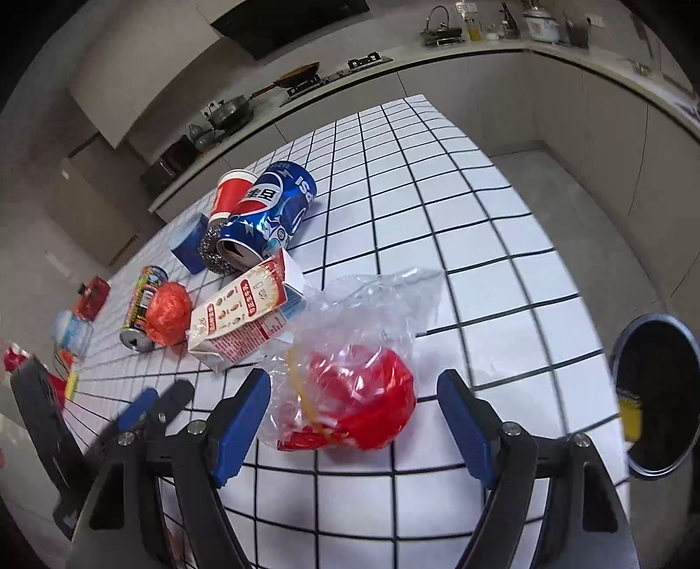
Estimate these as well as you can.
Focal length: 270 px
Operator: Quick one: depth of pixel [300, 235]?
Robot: Estimated at 26 centimeters.
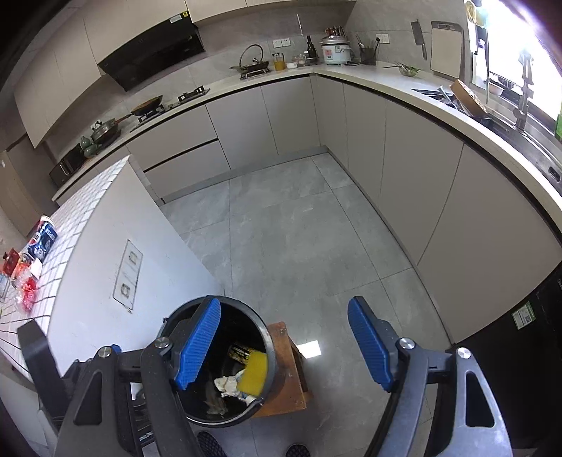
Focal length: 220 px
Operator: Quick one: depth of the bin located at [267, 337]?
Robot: Estimated at 31 centimeters.
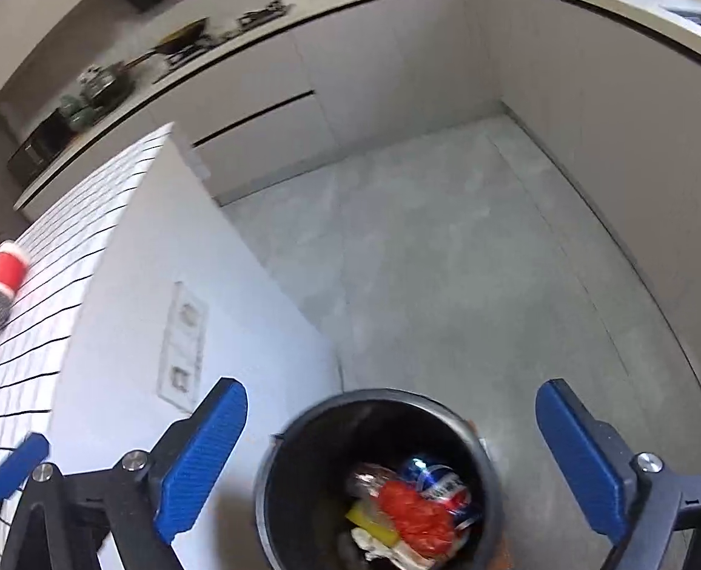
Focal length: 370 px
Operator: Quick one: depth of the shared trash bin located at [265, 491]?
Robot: Estimated at 33 centimeters.
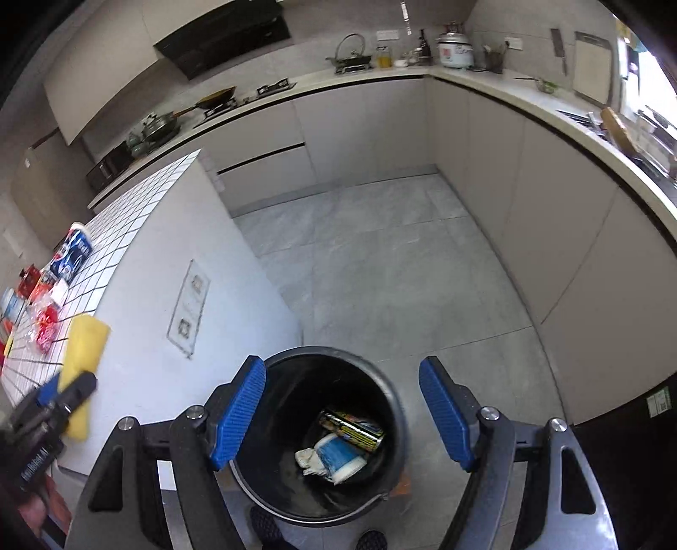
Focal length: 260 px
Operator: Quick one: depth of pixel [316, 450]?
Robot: Estimated at 43 centimeters.
